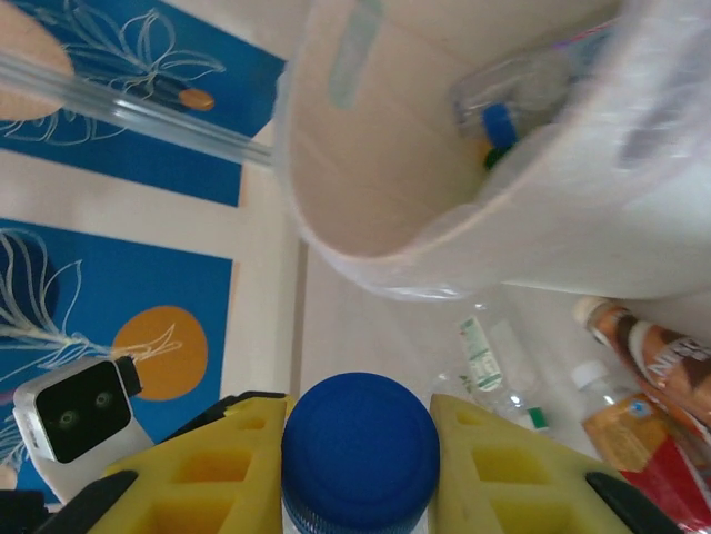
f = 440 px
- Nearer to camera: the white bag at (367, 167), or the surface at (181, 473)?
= surface at (181, 473)
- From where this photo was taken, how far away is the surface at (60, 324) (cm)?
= 67.7
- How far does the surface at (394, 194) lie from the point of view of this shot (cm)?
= 35.6
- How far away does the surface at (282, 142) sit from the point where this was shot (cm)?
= 31.5
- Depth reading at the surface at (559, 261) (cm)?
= 21.4
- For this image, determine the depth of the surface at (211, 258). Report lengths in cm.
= 84.0
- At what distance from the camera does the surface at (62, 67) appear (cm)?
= 69.8
